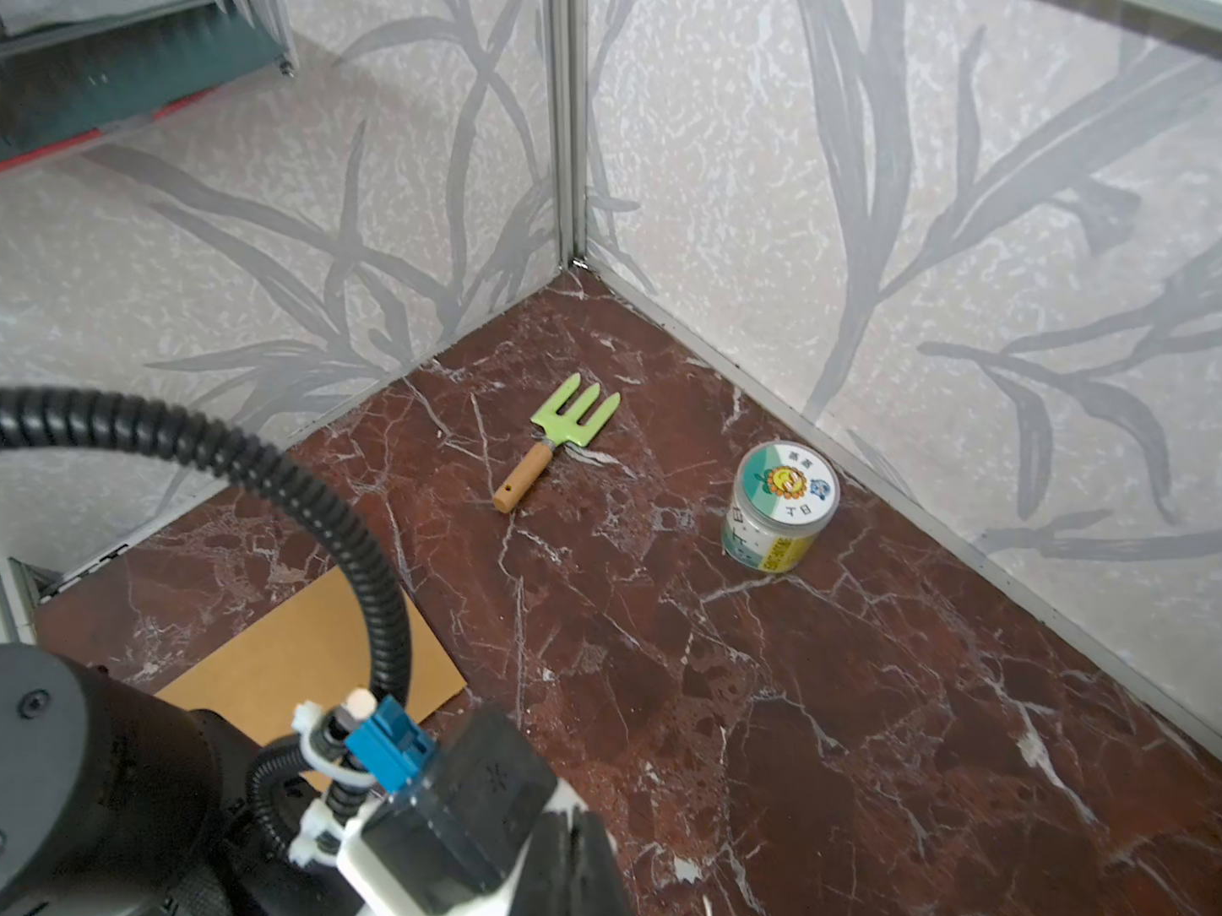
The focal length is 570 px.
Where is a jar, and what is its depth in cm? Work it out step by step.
Pixel: (788, 490)
Edges: (748, 566), (807, 447)
Size in the image = sqrt((807 - 748)^2 + (566 - 447)^2) = 133 px
Actual size: about 11.2 cm
Depth = focal length * actual size / size in the image = 570 * 11.2 / 133 = 48.0 cm
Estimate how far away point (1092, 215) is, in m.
0.37
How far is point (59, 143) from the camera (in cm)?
33.4
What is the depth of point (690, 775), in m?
0.46
